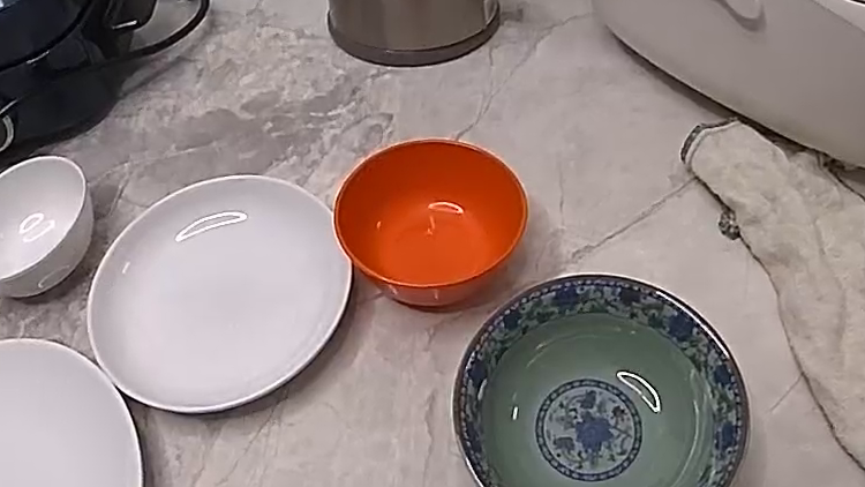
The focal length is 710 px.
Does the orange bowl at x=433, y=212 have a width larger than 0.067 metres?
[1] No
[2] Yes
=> [2]
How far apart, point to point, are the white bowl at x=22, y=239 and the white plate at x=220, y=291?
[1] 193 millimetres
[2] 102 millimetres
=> [1]
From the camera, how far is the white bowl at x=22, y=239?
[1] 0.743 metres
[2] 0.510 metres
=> [2]
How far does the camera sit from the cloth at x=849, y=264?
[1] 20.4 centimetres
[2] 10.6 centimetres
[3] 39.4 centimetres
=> [3]
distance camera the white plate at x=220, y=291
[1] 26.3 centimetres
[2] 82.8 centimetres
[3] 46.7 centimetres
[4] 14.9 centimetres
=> [3]
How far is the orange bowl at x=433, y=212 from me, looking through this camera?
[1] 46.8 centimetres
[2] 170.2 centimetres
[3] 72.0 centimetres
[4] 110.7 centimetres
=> [1]
